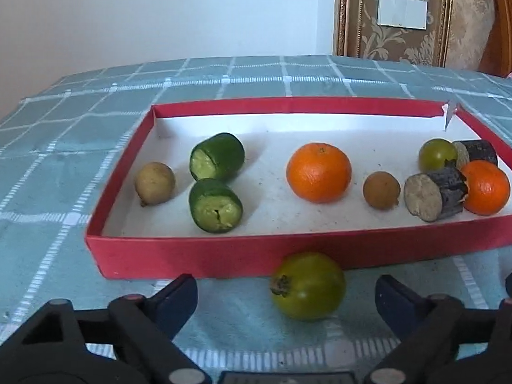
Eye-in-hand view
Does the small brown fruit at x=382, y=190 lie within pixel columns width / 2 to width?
yes

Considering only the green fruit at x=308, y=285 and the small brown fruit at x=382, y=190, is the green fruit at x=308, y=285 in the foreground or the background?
the foreground

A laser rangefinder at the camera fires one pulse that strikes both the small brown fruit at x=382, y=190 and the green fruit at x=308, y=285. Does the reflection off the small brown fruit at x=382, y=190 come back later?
yes

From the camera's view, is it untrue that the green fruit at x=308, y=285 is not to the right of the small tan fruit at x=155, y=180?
yes

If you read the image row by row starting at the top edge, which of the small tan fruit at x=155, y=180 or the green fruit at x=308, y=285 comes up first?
the small tan fruit

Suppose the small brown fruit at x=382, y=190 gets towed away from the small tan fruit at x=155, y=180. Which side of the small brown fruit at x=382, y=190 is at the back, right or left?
left

